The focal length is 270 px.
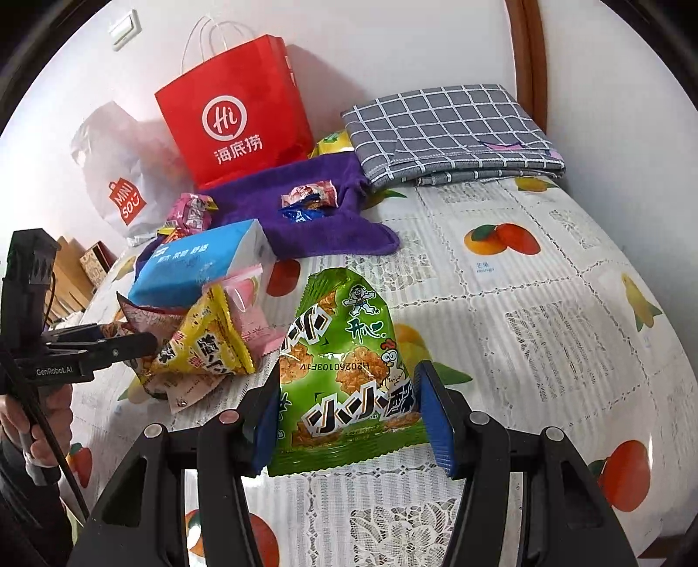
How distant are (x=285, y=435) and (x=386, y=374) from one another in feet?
0.14

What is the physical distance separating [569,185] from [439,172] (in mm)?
338

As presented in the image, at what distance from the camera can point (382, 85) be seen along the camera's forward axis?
392 millimetres

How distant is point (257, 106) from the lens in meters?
0.32

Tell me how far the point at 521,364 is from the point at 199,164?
54.7 cm

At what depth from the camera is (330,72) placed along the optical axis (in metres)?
0.37

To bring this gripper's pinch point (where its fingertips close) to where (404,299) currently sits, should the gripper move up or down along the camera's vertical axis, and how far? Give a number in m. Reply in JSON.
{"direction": "up", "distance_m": 0.035}

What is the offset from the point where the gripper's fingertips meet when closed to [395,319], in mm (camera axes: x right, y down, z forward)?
(30, -20, 71)

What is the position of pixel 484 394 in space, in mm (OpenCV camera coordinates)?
(80, 61, 145)

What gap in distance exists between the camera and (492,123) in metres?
0.35

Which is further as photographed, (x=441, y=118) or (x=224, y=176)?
(x=224, y=176)

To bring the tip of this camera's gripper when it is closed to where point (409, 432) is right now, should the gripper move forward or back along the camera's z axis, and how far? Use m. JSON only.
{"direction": "back", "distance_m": 0.032}

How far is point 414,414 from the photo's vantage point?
0.10 metres

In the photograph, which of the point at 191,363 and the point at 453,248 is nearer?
the point at 191,363

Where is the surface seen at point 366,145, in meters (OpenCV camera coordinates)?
(0.017, -0.219, 0.346)

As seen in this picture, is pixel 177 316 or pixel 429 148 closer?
pixel 177 316

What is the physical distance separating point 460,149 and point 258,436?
407 mm

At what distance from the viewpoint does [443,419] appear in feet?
0.25

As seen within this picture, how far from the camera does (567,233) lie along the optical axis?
0.720 ft

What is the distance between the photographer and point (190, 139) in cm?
34.8

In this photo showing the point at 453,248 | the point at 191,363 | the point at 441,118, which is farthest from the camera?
the point at 441,118

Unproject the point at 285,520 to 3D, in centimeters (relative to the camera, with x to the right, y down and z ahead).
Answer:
(-4.1, 13.4, 11.5)

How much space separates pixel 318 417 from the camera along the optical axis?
0.289 ft

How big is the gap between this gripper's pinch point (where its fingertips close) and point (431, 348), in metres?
0.07

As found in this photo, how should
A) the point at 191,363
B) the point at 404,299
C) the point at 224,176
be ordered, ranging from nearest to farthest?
the point at 191,363
the point at 404,299
the point at 224,176

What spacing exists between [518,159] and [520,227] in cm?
15.0

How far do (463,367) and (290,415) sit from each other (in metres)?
0.12
